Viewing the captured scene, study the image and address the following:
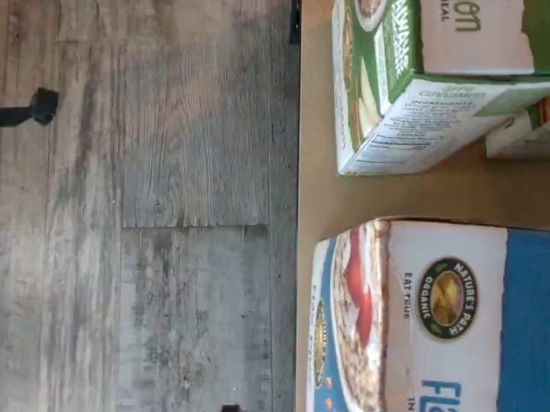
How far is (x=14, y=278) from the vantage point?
466 mm

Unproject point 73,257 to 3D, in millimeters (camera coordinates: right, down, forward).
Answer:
(-187, 37, 466)

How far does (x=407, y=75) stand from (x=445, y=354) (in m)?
0.103

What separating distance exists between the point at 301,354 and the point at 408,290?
0.209m

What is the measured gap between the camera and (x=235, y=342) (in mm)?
455

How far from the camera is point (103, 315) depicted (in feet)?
1.505

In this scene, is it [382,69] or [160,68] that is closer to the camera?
[382,69]

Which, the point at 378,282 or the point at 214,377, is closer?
the point at 378,282

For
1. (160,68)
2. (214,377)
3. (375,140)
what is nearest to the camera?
(375,140)

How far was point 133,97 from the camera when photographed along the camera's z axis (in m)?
0.483

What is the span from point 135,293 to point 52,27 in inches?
10.43

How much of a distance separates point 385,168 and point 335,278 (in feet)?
0.405

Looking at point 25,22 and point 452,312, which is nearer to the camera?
point 452,312

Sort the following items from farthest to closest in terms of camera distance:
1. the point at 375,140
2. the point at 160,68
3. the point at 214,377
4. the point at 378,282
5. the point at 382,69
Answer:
the point at 160,68 → the point at 214,377 → the point at 375,140 → the point at 382,69 → the point at 378,282

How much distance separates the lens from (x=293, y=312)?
1.501ft

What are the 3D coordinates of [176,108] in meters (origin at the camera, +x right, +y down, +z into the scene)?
(-0.098, -0.099, 0.481)

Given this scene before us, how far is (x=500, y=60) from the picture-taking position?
0.192 metres

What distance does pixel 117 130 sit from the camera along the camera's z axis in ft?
1.574

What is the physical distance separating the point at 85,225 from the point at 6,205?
75 millimetres

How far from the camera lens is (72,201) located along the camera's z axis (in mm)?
473

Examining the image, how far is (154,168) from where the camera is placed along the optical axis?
0.474 meters

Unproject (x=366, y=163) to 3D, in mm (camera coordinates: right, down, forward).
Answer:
(55, -34, 341)

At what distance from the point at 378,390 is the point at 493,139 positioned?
0.249 m
